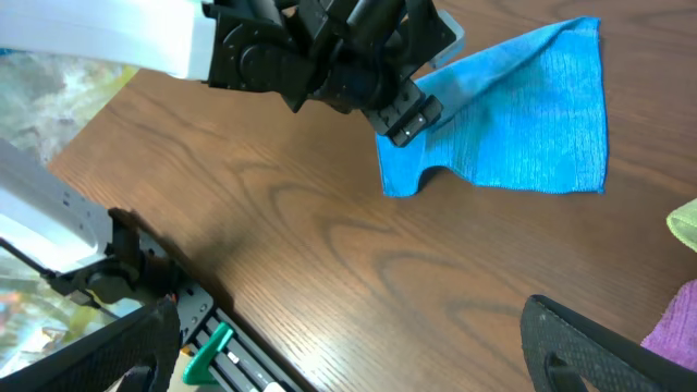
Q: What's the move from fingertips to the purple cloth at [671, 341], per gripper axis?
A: Your fingertips get to the purple cloth if you move the hand 282 mm to the right, 171 mm down and 154 mm forward.
